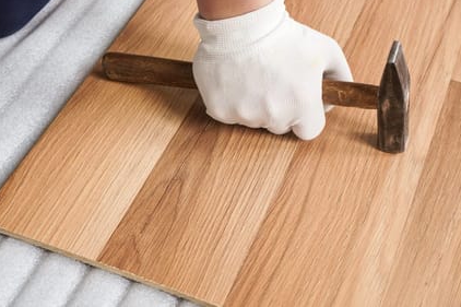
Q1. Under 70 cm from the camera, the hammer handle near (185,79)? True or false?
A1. False.

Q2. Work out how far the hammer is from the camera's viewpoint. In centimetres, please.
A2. ~107.2 cm.

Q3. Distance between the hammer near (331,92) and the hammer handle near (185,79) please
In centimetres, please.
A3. ~15.2 cm.

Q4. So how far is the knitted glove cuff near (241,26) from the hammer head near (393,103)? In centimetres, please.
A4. ~15.9 cm.

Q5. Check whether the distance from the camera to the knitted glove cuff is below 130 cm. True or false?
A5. True.

